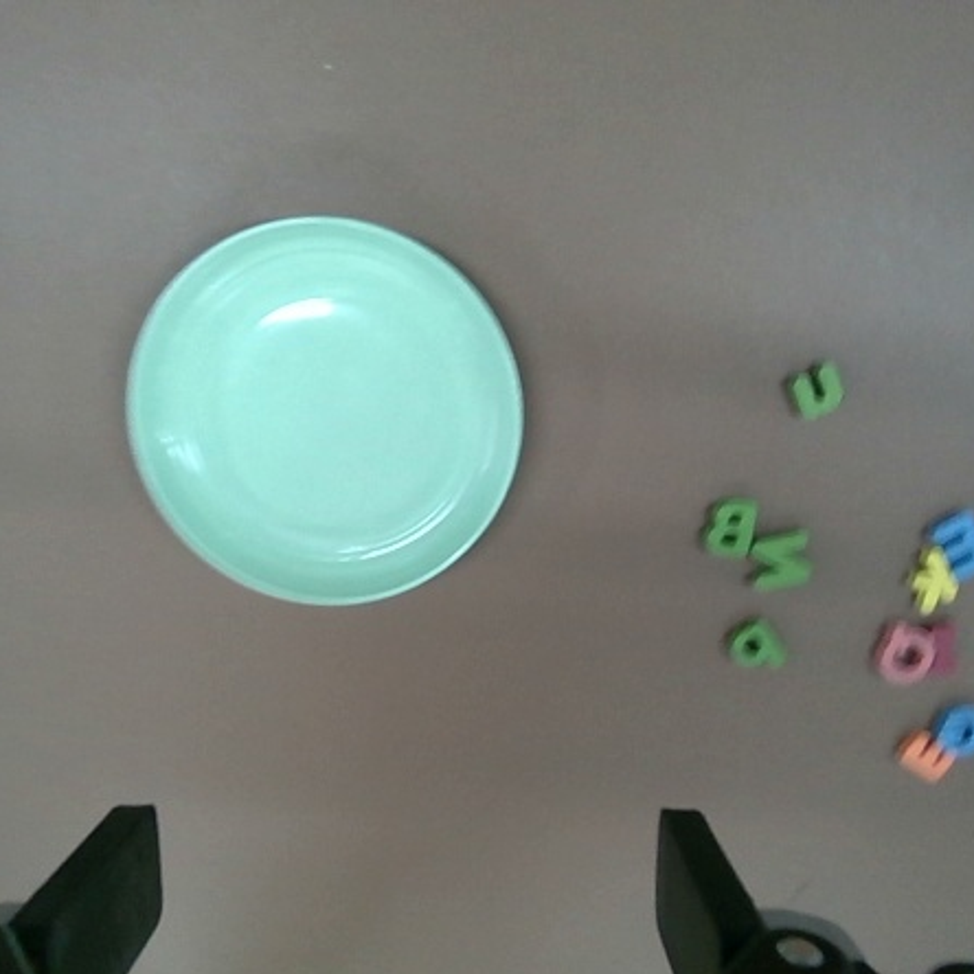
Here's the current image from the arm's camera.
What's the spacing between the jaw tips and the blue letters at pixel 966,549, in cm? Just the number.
44.5
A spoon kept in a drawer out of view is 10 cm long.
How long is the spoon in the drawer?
10 cm
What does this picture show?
A mint-green plate and some small colourful letters lie on a grey-brown surface, with dark gripper fingers at the bottom edge.
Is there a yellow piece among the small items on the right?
Yes, there is one.
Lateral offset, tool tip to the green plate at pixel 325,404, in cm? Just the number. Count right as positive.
-6.2
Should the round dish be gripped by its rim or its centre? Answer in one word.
Rim
